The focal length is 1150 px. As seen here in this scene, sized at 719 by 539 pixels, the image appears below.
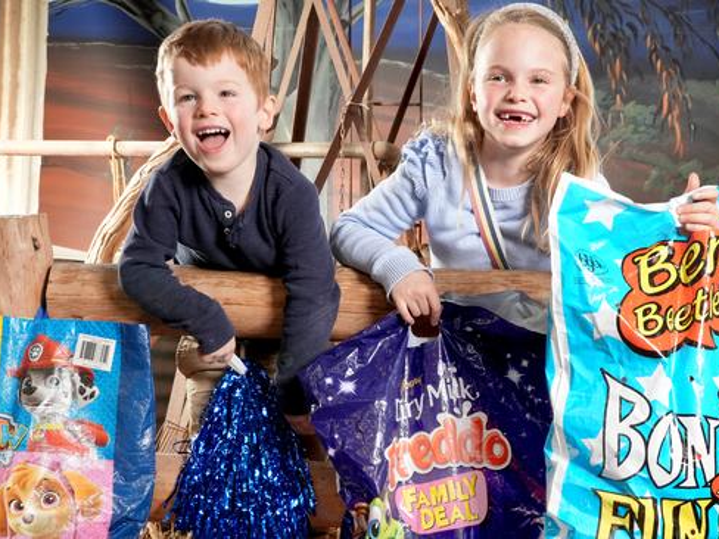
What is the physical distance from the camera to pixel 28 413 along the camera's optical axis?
5.13ft

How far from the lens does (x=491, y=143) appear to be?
5.80 ft

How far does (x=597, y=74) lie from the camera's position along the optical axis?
15.6 ft

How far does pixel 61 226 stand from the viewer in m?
4.79

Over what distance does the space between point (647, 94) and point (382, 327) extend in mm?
3485

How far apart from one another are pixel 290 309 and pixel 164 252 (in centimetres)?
20

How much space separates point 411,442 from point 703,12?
3762mm

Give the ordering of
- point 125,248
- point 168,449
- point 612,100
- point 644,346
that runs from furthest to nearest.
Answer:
point 612,100 > point 168,449 > point 125,248 > point 644,346

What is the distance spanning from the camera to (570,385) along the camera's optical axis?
1.41 meters

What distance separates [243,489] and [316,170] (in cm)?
332

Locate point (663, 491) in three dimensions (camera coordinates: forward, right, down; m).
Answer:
(1.37, 0.36, 0.26)

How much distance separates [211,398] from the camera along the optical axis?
1.66 metres

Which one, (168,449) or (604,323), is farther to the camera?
(168,449)

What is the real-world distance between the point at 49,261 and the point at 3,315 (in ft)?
0.37

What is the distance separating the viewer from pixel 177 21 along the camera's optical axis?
15.8 ft

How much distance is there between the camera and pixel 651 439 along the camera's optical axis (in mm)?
1362

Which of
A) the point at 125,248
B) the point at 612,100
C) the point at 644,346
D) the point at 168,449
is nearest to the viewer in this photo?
the point at 644,346

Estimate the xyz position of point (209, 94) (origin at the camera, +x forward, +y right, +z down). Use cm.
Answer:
(156, -20, -24)

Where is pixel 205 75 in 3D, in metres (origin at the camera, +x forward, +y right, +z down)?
(1.56, -0.21, -0.26)

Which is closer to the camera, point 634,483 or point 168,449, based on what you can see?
point 634,483

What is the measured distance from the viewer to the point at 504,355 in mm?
1558

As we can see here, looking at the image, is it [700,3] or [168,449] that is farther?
[700,3]

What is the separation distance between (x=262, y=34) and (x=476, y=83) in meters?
1.29
